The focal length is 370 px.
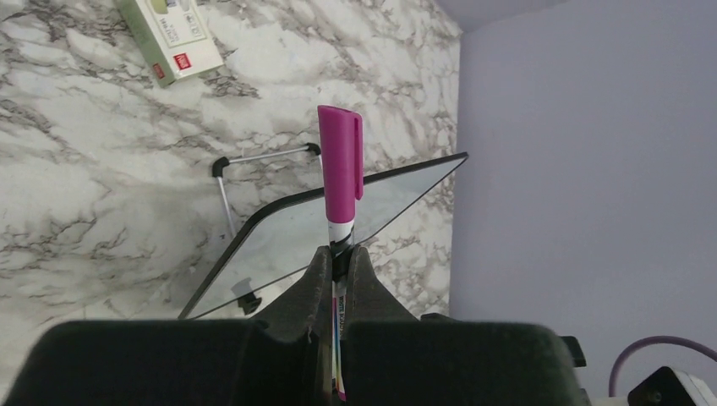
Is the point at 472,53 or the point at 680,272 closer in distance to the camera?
the point at 680,272

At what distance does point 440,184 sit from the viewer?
31.89 inches

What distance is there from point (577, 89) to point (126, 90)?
0.794 metres

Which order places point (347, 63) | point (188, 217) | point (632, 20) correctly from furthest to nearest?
point (632, 20), point (347, 63), point (188, 217)

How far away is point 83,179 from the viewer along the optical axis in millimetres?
299

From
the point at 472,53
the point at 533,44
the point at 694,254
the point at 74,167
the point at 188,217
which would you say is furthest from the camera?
the point at 472,53

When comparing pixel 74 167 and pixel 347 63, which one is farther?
pixel 347 63

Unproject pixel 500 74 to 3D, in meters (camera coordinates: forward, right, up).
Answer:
(0.850, 0.322, 0.309)

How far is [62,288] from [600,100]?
2.888 feet

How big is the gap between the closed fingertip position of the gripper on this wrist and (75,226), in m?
0.269

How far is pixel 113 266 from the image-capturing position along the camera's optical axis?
318mm

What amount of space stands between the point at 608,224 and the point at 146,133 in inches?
30.57

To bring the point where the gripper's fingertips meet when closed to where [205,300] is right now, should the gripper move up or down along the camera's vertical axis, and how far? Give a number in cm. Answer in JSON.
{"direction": "down", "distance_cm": 6.1}

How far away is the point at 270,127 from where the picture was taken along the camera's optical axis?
44.6cm

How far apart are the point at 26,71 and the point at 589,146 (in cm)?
84.4

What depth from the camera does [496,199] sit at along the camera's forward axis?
838mm

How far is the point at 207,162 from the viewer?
1.259 feet

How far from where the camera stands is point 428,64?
75.4 centimetres

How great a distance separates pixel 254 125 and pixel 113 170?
0.515 feet

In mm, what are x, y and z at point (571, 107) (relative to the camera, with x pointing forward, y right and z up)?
(754, 436, 207)

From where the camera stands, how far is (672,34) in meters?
0.660

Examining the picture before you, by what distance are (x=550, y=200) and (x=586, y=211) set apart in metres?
0.069

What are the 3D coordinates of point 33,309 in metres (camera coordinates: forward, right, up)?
(0.277, -0.251, -0.078)

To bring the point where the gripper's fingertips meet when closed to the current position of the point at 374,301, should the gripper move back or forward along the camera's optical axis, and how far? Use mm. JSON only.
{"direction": "back", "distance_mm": 61}

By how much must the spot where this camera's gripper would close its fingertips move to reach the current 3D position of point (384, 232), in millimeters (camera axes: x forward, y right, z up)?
(490, 46, -24)

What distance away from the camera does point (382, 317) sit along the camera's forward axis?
7.7 cm

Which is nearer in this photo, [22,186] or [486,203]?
[22,186]
